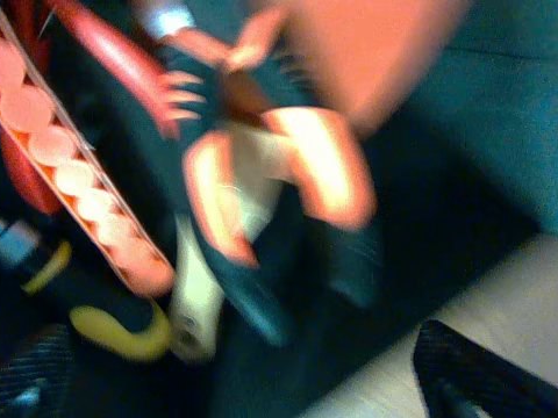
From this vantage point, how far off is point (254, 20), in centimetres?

11.0 cm.

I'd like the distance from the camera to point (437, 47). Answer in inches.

4.9 in.

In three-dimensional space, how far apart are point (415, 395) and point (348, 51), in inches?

13.4 in.

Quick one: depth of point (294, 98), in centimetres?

11.5 cm.

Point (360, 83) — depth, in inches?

4.8 in.

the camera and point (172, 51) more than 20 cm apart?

No.

